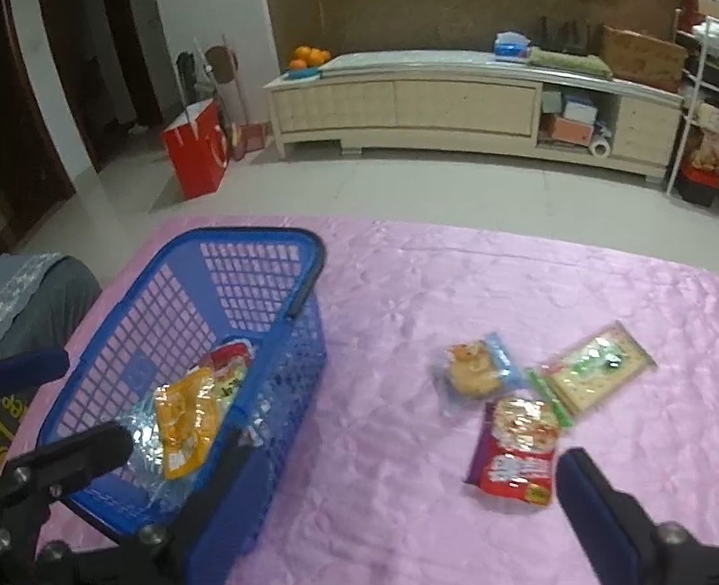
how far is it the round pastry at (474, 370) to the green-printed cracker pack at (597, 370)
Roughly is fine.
approx 12 centimeters
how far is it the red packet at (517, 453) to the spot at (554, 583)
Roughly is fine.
approx 11 centimeters
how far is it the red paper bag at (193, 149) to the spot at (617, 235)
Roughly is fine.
approx 169 centimeters
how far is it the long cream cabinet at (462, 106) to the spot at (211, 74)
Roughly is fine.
approx 136 centimeters
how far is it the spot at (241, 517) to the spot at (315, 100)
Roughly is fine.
approx 173 centimeters
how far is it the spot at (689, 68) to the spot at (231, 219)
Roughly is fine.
approx 167 centimeters
